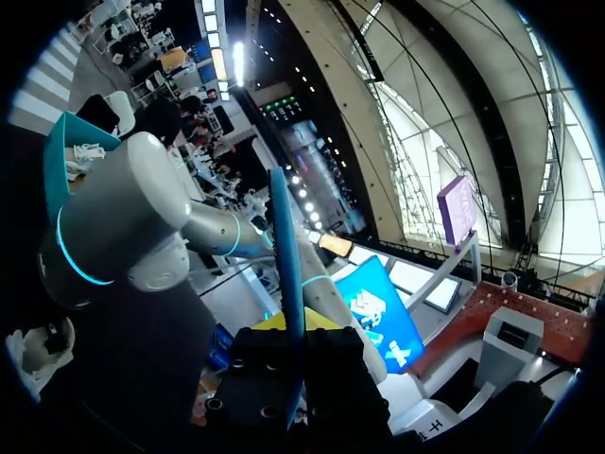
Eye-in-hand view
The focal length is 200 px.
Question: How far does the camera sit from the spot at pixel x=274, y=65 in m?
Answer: 4.88

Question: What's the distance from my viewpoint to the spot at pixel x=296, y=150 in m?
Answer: 5.97

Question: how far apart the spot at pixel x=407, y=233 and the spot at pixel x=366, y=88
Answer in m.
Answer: 4.65

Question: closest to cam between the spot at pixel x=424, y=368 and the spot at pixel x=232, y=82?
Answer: spot at pixel x=424, y=368

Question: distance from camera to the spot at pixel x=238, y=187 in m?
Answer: 5.05

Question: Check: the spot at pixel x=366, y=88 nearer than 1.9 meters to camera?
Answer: No.

